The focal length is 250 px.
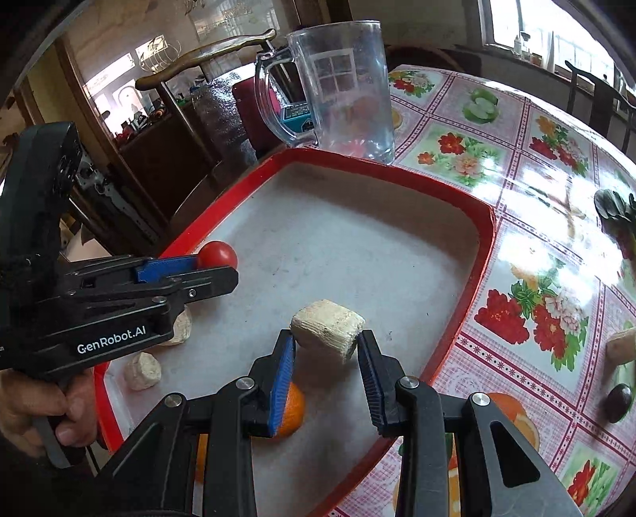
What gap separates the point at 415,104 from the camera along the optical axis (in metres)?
0.25

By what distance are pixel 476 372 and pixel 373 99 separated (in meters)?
0.22

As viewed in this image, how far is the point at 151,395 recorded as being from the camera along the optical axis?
136 mm

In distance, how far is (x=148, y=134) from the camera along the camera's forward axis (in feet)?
2.23

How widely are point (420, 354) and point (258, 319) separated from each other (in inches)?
4.09

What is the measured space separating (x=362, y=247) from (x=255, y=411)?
13.1cm

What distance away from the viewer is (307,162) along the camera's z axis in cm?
22.3

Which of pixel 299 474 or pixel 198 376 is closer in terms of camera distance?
pixel 299 474

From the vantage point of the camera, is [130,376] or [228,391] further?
[130,376]

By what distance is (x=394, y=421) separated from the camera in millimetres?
64

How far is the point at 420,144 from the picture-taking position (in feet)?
0.78

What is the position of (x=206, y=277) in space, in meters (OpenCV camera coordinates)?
(-0.069, 0.002, 0.134)

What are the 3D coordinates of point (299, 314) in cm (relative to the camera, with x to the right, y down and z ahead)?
(-1.2, 2.0, 11.9)

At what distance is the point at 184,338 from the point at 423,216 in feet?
0.65

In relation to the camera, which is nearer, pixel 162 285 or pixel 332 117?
pixel 162 285

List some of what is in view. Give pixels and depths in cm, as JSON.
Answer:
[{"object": "pale cream chunk", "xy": [328, 329], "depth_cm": 11.0}, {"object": "orange", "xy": [292, 410], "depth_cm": 10.0}]

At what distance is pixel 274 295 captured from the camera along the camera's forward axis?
0.543 feet

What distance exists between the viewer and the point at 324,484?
0.304 feet
